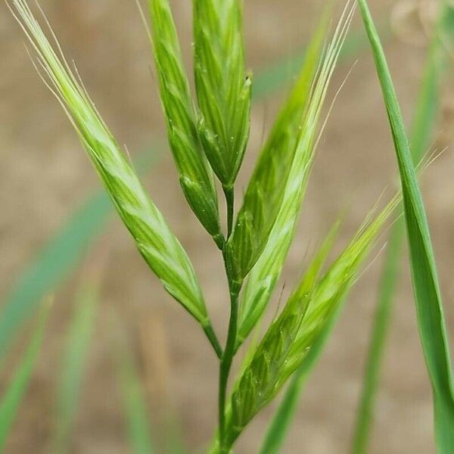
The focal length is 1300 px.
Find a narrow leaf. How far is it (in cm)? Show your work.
Position in the image: (75, 365)
Endpoints: (58, 452), (90, 282)
Size in the image = √((90 - 58)² + (452 - 282)²) = 173 px
Physical size ≈ 2.6 cm
Distance = focal length · physical size / size in the image = 1300 · 2.6 / 173 = 19.5 cm
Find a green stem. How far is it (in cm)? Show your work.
Position in the image: (228, 364)
Endpoints: (220, 453), (235, 282)
Size in the image = √((235 - 220)² + (453 - 282)²) = 172 px
Physical size ≈ 1.4 cm
Distance = focal length · physical size / size in the image = 1300 · 1.4 / 172 = 10.6 cm
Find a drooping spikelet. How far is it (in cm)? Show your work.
Position in the image: (272, 172)
Endpoints: (233, 278), (324, 20)
Size in the image = √((324 - 233)² + (278 - 20)²) = 274 px
Physical size ≈ 2.1 cm
Distance = focal length · physical size / size in the image = 1300 · 2.1 / 274 = 10.0 cm
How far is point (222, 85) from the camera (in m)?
0.10
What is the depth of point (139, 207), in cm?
11.1
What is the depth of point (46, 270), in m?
0.19
